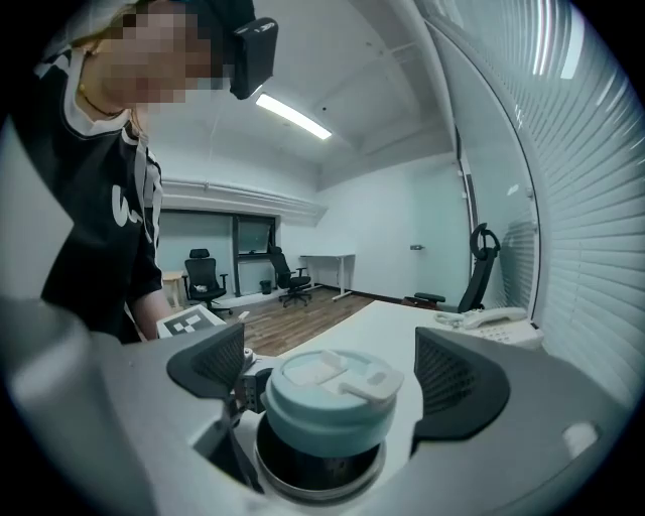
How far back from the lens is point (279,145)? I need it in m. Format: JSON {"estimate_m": 2.79}
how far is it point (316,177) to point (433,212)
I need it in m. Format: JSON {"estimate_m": 2.88}
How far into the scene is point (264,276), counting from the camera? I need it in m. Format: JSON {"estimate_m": 3.26}
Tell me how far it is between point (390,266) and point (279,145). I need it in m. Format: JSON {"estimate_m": 3.31}
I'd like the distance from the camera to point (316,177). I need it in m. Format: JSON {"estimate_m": 3.71}
